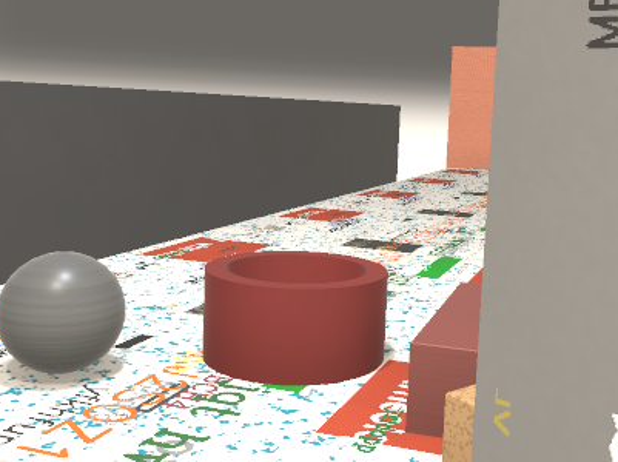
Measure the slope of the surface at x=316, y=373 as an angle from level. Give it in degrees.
90
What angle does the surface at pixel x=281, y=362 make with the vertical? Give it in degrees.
0
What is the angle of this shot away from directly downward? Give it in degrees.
81
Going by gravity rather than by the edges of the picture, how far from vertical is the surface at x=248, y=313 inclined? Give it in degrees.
0
